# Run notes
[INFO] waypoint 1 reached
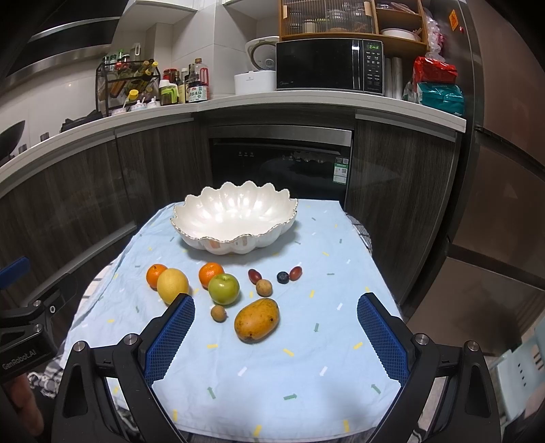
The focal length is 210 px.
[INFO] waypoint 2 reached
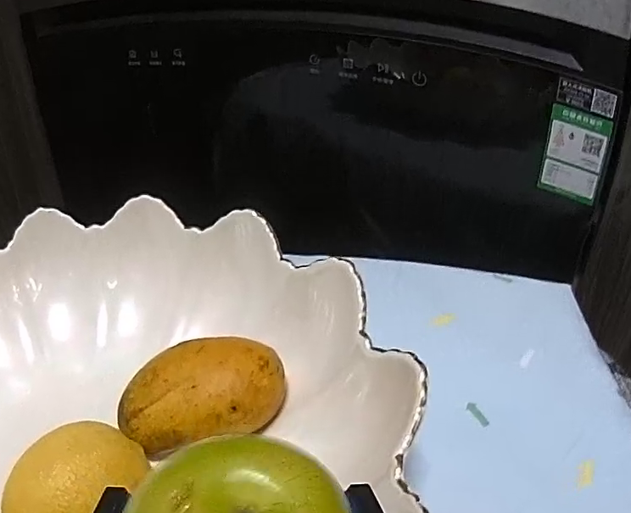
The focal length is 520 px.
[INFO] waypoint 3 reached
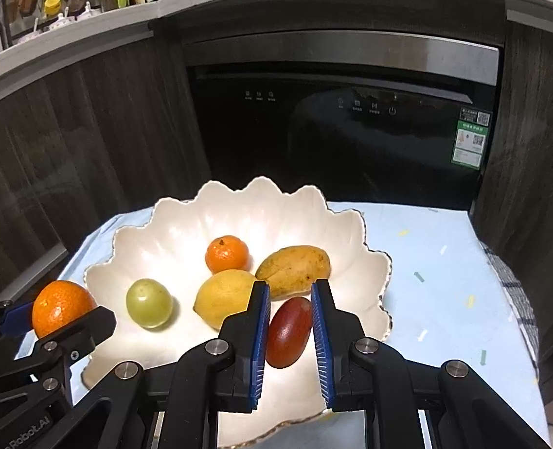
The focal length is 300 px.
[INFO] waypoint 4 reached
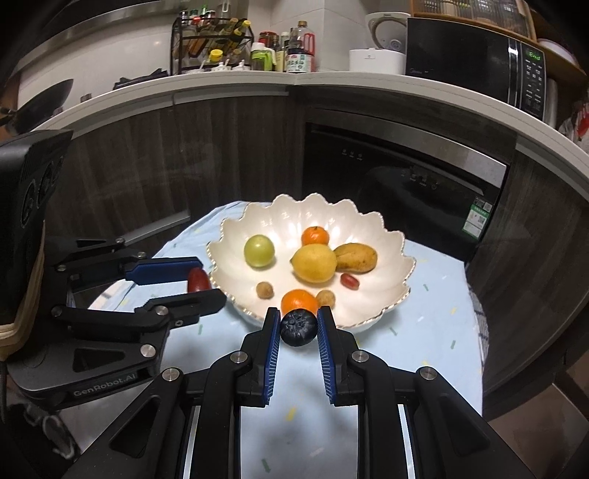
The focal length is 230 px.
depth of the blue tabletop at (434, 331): The blue tabletop at (434, 331) has a depth from the camera of 263 mm.
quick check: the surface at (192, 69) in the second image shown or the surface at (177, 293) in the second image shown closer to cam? From the camera's viewpoint, the closer of the surface at (192, 69) in the second image shown and the surface at (177, 293) in the second image shown is the surface at (177, 293) in the second image shown.
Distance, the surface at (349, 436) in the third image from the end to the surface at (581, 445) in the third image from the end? Straight-line distance, the surface at (349, 436) in the third image from the end to the surface at (581, 445) in the third image from the end: 125 mm.
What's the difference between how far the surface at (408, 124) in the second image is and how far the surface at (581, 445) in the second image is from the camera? The surface at (408, 124) in the second image is farther from the camera than the surface at (581, 445) in the second image by 168 mm.
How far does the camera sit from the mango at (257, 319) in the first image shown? The camera is separated from the mango at (257, 319) in the first image shown by 246 mm.
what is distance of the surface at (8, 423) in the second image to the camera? The surface at (8, 423) in the second image lies at roughly 220 mm from the camera.
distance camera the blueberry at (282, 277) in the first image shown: From the look of it, the blueberry at (282, 277) in the first image shown is 345 mm from the camera.
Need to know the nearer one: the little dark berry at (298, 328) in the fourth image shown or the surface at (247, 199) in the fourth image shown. Of the little dark berry at (298, 328) in the fourth image shown and the surface at (247, 199) in the fourth image shown, nearest the camera position is the little dark berry at (298, 328) in the fourth image shown.
